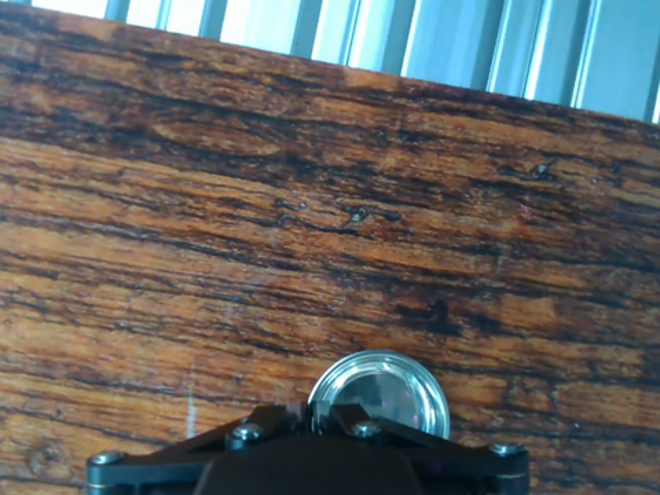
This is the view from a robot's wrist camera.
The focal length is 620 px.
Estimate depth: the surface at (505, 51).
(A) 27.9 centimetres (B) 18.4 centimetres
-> (A)
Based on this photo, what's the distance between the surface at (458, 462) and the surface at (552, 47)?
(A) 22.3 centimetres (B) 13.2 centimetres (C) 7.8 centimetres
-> (A)
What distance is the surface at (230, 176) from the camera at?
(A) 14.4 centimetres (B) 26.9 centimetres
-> (B)
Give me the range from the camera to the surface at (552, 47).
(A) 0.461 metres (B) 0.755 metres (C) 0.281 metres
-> (C)
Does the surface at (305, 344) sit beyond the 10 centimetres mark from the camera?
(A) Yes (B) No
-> (A)
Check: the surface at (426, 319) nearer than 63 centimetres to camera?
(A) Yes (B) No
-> (A)
